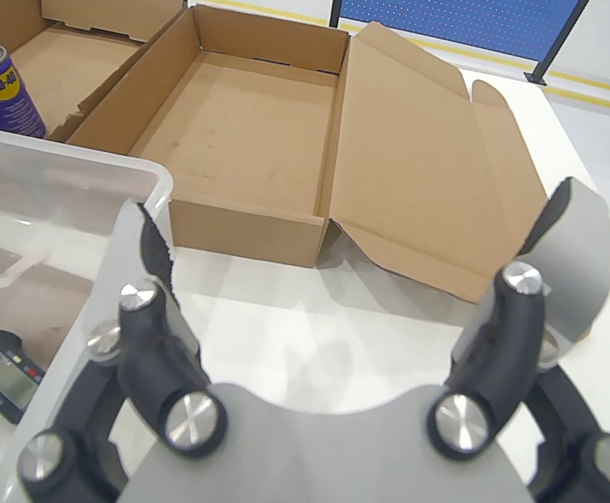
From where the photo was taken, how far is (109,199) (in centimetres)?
26.4

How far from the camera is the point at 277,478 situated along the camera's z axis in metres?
0.061

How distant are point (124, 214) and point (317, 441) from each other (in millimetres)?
78

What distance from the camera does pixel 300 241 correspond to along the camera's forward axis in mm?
282

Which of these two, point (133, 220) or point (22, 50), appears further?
point (22, 50)

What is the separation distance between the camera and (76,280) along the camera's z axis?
11.38 inches

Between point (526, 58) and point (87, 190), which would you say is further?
point (526, 58)

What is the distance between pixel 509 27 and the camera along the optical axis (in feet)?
6.379

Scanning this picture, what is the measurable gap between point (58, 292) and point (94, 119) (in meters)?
0.145

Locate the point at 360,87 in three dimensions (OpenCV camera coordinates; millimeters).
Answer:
(61, -178, 362)

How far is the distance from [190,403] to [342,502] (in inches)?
1.13

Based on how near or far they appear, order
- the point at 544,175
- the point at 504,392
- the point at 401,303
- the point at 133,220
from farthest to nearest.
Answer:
the point at 544,175, the point at 401,303, the point at 133,220, the point at 504,392

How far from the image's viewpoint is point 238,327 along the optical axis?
0.939 ft

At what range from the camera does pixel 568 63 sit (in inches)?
80.12

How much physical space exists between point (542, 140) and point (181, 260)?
484mm

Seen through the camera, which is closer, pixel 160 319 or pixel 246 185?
pixel 160 319

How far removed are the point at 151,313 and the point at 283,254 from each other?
22.1 centimetres

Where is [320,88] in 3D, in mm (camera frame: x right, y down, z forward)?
(21, -218, 452)

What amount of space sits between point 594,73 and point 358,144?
9.279 feet

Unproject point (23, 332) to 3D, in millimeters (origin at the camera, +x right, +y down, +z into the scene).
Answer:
(-195, 56, 265)

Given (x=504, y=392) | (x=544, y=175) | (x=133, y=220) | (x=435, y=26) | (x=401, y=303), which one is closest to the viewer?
(x=504, y=392)

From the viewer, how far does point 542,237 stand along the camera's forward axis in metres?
0.086

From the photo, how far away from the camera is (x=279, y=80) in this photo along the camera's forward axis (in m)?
0.453
